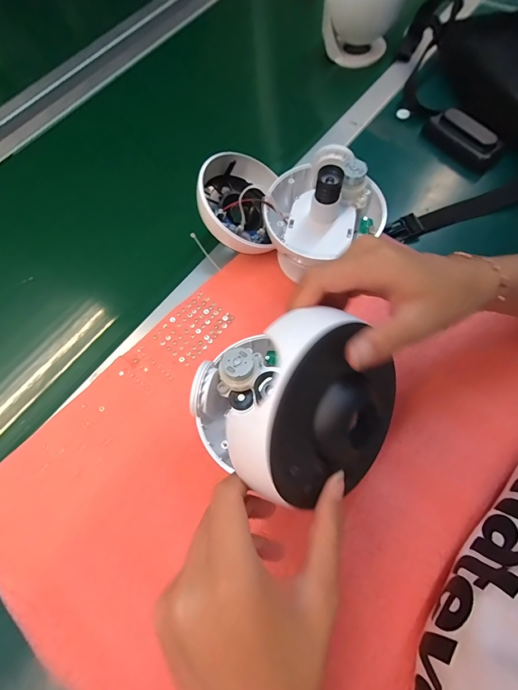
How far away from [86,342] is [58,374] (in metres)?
0.047

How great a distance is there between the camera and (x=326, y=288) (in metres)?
0.174

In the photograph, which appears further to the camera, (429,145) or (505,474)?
(429,145)

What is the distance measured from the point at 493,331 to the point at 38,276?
1.712 metres

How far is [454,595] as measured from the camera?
20.6 cm

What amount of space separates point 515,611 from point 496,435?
16.5cm

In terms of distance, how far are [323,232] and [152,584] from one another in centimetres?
35.8

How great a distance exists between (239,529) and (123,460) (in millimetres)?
219

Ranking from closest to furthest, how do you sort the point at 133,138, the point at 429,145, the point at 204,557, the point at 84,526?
the point at 204,557, the point at 84,526, the point at 429,145, the point at 133,138

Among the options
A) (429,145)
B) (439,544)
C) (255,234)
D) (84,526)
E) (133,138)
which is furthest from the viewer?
(133,138)

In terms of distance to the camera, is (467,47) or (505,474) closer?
(505,474)

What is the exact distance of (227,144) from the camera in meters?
1.214

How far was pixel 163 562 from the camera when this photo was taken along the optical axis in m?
0.286

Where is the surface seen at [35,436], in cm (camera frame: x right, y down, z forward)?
(-23.1, 9.5, 33.0)

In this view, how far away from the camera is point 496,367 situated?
0.315m

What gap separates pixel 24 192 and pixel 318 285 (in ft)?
5.155

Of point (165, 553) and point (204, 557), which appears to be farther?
point (165, 553)

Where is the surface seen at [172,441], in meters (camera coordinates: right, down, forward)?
(-0.090, 0.099, 0.329)

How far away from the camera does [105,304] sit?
1608 millimetres

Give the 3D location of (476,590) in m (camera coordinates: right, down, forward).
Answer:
(0.133, 0.150, 0.195)

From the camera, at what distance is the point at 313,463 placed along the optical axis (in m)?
0.165

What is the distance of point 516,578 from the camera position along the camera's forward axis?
0.185 metres

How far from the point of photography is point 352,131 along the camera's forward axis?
484mm
